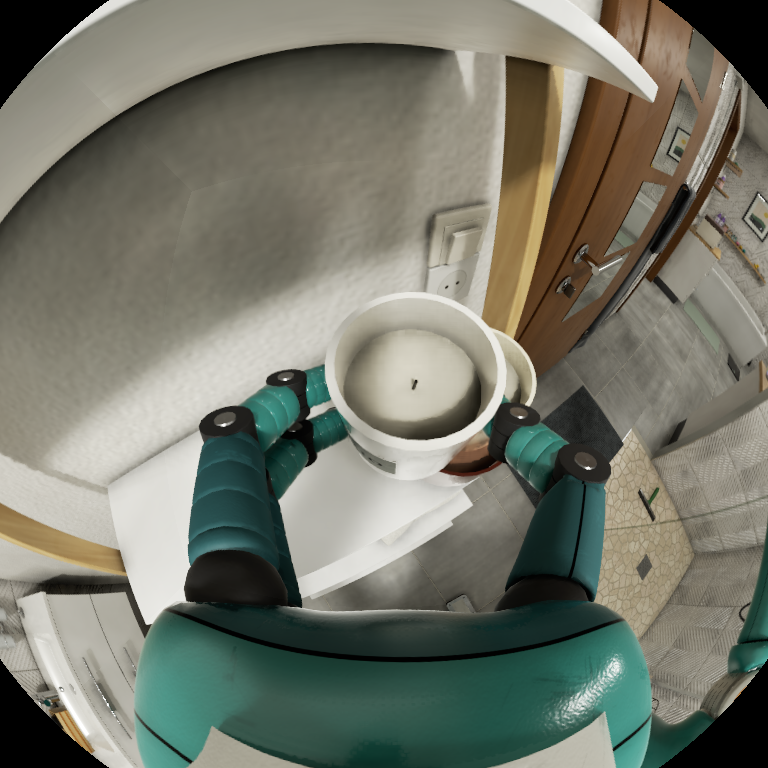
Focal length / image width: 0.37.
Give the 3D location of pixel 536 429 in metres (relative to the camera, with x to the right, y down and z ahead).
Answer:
(0.054, 0.016, 0.089)

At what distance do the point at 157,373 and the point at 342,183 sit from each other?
0.244 m

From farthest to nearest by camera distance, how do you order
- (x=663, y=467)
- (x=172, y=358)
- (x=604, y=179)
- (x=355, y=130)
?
1. (x=663, y=467)
2. (x=604, y=179)
3. (x=172, y=358)
4. (x=355, y=130)

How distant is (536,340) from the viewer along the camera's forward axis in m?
0.766

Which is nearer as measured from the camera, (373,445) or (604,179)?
(373,445)

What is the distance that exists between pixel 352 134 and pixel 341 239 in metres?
0.096

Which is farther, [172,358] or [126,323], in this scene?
[172,358]

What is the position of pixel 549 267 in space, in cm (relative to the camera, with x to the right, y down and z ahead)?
(30.0, -21.1, 42.6)

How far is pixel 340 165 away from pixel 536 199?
0.144 m

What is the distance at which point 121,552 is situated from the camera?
0.230 metres

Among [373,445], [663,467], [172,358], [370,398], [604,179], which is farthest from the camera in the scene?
[663,467]

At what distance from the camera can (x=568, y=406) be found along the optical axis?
1.385 meters

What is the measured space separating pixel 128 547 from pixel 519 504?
55.70 inches

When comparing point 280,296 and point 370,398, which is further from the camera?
point 280,296

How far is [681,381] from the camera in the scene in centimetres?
144.2

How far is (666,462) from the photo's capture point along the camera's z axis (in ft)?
3.508

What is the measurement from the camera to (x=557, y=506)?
0.058m

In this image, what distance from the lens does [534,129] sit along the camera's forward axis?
111mm

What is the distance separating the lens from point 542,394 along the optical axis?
143.1 centimetres

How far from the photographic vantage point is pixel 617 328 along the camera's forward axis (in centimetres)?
166.6

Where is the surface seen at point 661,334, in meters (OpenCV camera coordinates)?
(2.488, -0.444, 1.659)

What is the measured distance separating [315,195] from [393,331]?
147 millimetres

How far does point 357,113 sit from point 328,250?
0.124 metres
